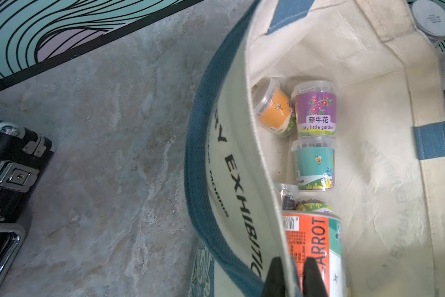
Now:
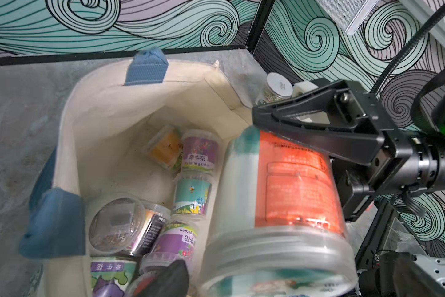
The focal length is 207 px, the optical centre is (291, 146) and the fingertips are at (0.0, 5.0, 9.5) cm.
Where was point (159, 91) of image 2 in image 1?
[295, 32]
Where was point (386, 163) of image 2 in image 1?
out of view
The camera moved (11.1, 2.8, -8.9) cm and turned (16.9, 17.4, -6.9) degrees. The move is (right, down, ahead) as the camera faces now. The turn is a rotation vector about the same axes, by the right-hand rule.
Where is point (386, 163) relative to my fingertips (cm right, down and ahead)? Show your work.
In image 1: out of view, so can't triangulate
Estimated depth ≈ 14.5 cm
Right of the camera = (x − centre x) × depth ÷ focal length = (386 − 291) × 14.5 ÷ 207 = 6.7 cm
Down from the camera = (y − centre y) × depth ÷ focal length = (163 − 146) × 14.5 ÷ 207 = 1.2 cm
From the fingertips = (right, down, depth) − fingertips = (6.7, 1.2, 14.5) − (0.0, 5.0, 9.5) = (6.7, -3.8, 5.0) cm
Between the fingers? no
